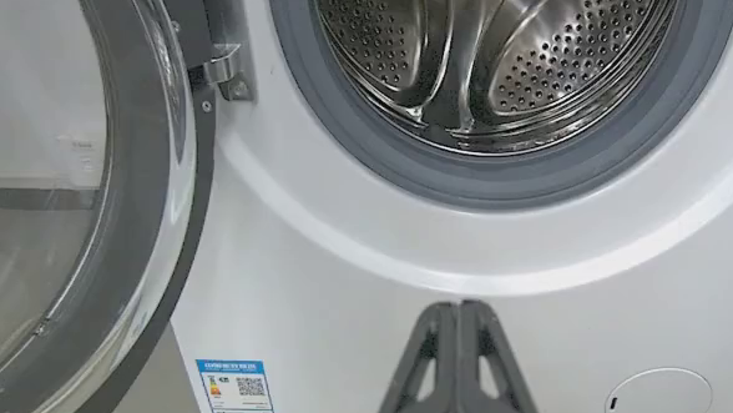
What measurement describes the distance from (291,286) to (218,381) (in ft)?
0.51

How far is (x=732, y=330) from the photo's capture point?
52.8 cm

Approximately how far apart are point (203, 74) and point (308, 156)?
0.10 meters

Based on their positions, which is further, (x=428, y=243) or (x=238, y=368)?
(x=238, y=368)

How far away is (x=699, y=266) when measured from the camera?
50.0 centimetres

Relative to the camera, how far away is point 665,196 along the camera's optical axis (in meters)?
0.49

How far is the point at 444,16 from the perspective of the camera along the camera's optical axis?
2.651 feet

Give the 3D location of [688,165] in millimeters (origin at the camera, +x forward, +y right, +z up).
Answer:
(478, 266, 36)

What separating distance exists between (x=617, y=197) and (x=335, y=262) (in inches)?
10.02

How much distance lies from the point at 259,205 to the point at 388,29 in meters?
0.38

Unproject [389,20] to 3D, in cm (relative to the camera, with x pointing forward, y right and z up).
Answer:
(81.5, 3.0, 23.4)

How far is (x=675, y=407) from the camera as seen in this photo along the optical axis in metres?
0.59

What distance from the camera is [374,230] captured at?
0.55m

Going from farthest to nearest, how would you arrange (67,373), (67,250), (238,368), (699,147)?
(238,368) > (699,147) > (67,250) > (67,373)

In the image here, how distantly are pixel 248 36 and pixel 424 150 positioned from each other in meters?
0.16

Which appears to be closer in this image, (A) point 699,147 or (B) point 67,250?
(B) point 67,250

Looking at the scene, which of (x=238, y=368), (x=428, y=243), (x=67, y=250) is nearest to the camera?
(x=67, y=250)

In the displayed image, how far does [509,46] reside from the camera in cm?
79.8

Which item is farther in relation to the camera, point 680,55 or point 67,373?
point 680,55

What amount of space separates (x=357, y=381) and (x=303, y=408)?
0.243ft

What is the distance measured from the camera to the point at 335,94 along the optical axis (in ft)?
1.65

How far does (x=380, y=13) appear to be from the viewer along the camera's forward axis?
2.646ft

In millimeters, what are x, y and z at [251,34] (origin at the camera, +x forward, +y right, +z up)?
(490, -84, 126)
